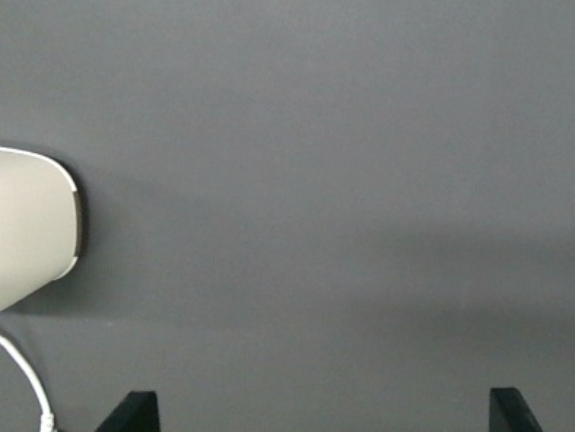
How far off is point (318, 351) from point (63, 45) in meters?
0.40

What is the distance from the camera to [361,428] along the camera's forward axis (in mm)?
623

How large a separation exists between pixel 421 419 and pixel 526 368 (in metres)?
0.13

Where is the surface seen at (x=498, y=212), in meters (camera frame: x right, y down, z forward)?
(0.210, -0.004, 0.542)

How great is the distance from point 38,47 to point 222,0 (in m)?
0.19

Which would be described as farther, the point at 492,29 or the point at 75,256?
the point at 75,256

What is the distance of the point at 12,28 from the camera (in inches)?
22.81

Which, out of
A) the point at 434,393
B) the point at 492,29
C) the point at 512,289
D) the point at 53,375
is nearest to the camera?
the point at 492,29

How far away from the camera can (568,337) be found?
1.838ft

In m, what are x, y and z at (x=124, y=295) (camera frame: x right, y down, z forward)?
(-0.171, 0.085, 0.630)

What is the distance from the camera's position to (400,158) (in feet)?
1.79

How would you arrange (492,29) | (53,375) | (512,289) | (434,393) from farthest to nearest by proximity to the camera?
(53,375), (434,393), (512,289), (492,29)

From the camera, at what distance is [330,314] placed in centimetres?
59.7

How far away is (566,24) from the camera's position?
0.49m

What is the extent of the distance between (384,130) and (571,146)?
18.2 cm

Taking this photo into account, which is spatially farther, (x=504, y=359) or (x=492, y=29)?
(x=504, y=359)

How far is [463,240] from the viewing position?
55.5cm

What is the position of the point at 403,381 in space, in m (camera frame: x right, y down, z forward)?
(0.126, 0.179, 0.602)

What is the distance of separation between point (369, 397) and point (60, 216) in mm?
367

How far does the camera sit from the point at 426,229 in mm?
558

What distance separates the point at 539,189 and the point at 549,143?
0.04 metres

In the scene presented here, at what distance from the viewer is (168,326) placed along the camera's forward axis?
0.63 metres

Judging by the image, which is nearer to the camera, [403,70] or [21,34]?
[403,70]
